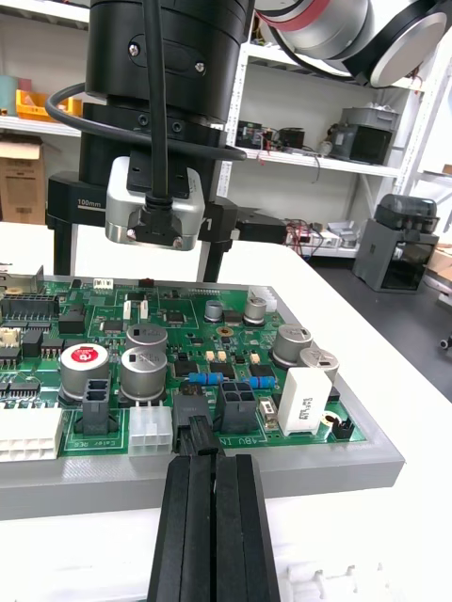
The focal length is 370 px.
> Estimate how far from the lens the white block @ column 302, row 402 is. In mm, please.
136 millimetres
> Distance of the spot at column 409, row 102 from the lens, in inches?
101.0 inches
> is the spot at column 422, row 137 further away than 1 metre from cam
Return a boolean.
true
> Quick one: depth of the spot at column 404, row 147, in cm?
271.0 centimetres
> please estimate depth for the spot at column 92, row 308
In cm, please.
21.4 centimetres
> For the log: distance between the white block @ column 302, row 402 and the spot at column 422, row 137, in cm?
314.2 centimetres
